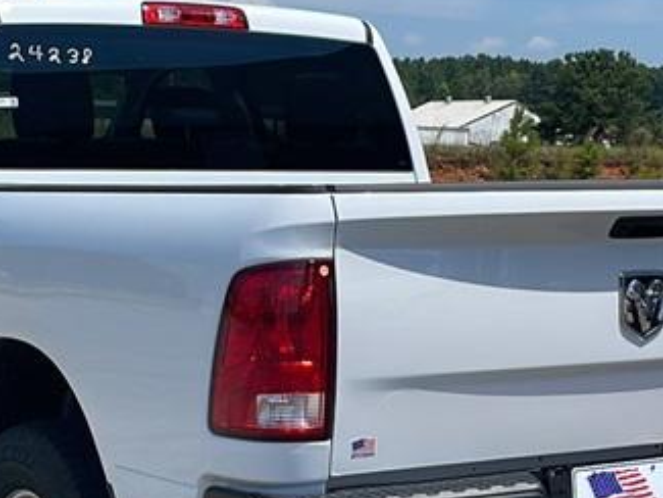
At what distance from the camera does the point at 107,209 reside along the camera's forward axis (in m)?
4.29

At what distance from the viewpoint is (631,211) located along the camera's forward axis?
4.14m

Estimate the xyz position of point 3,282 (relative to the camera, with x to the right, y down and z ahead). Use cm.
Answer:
(-85, 9, 457)

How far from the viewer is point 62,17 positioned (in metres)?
5.72

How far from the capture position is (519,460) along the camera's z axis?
410 centimetres

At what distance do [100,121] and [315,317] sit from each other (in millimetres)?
2154

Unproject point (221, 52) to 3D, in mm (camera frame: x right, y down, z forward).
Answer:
(-378, -671, 6084)

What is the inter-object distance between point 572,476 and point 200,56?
2425mm

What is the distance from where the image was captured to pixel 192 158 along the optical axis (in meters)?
5.91

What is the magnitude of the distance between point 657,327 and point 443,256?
680 mm

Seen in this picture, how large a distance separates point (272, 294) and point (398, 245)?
0.31 meters

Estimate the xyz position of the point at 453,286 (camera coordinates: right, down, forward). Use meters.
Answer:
(0.27, 0.08, 3.95)

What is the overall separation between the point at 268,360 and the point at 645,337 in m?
1.02

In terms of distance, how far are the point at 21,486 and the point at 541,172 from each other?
33044 mm

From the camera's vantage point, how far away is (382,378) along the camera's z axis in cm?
386

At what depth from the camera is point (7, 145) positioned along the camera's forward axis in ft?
17.9

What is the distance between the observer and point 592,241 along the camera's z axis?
4.16 m

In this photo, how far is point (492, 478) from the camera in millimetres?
4016
